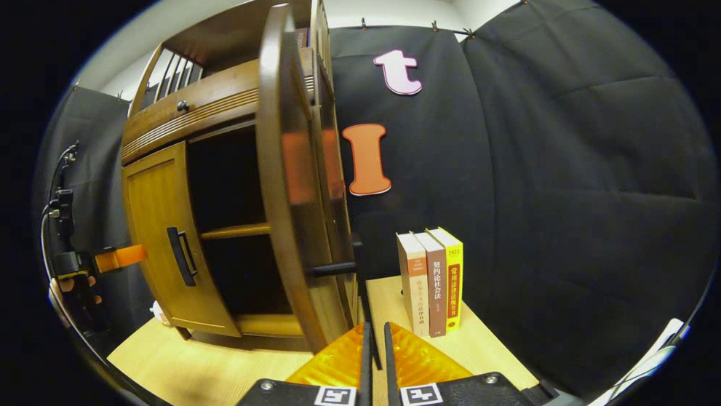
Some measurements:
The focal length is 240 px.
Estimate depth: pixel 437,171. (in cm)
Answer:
99.5
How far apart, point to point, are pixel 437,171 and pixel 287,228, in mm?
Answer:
978
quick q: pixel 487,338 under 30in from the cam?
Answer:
yes
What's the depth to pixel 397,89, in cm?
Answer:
95.2
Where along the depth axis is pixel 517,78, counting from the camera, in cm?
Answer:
73.5
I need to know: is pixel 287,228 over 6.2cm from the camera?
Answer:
yes
